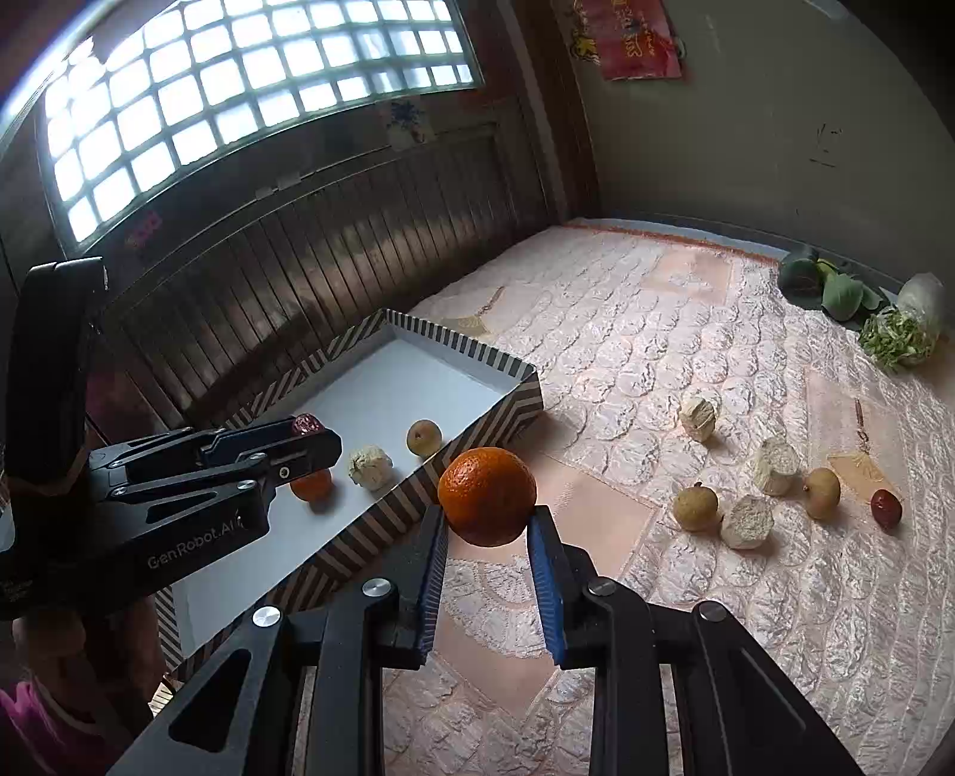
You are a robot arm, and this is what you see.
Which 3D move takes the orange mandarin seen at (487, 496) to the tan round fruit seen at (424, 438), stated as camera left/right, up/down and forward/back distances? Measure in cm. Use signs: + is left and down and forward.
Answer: (+3.8, -1.2, +12.9)
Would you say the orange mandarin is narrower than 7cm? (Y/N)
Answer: Y
